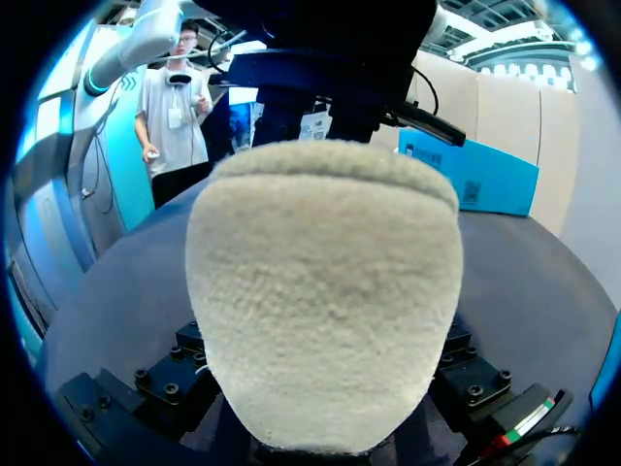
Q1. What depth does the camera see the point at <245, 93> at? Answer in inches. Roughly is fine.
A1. 54 in

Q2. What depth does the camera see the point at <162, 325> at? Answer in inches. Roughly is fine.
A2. 5 in

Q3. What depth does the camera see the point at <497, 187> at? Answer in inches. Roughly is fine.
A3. 12 in

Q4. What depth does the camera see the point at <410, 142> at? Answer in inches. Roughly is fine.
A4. 20 in

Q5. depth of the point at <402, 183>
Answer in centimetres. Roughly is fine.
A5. 4 cm

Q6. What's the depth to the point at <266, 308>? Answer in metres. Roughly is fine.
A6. 0.04 m

